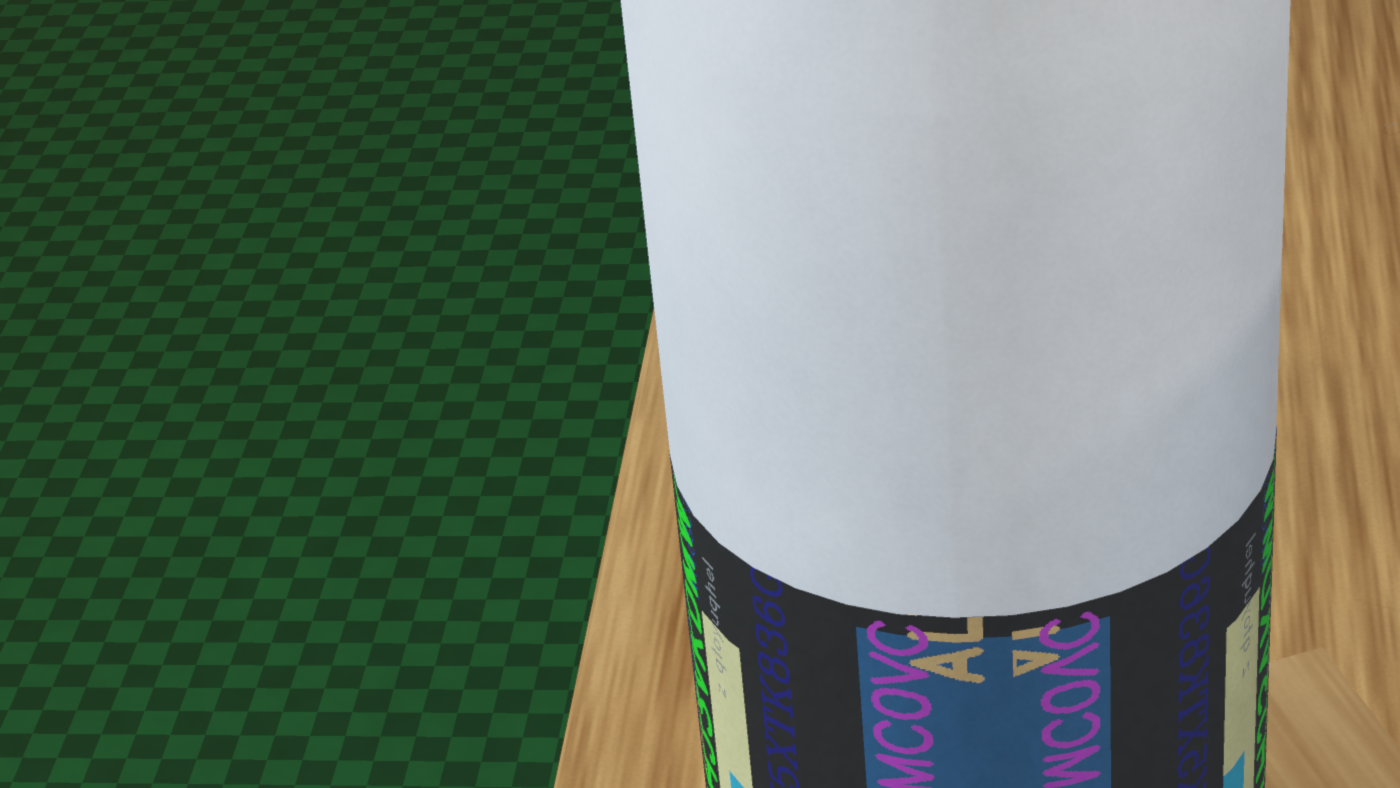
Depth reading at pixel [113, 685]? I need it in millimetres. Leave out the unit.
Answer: 1855
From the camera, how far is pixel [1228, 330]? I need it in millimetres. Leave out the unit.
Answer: 398
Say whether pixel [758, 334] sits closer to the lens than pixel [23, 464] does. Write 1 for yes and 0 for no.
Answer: 1
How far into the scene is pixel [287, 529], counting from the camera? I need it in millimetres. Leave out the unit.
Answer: 1971
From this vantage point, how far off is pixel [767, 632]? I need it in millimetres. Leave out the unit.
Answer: 425
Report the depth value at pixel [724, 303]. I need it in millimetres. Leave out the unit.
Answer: 396
